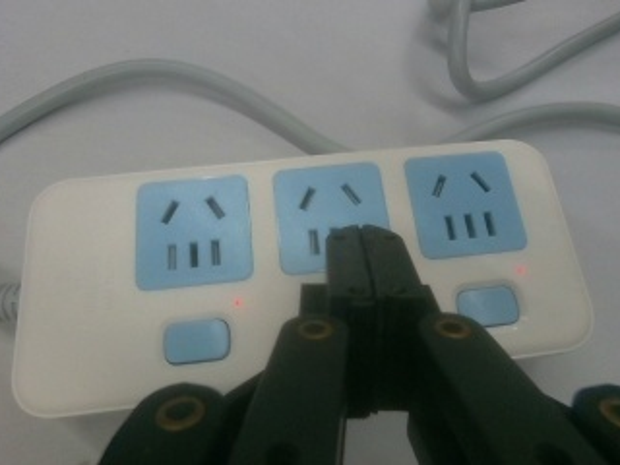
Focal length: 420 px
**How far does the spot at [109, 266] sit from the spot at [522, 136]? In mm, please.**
Going straight from the spot at [522, 136] to the spot at [109, 266] covers 163 mm.

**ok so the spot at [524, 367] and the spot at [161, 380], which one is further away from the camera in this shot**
Measured from the camera, the farther of the spot at [524, 367] and the spot at [161, 380] is the spot at [524, 367].

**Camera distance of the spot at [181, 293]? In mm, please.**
Looking through the camera, the spot at [181, 293] is about 122 mm away.

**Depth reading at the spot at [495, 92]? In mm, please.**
The spot at [495, 92] is at a depth of 175 mm.

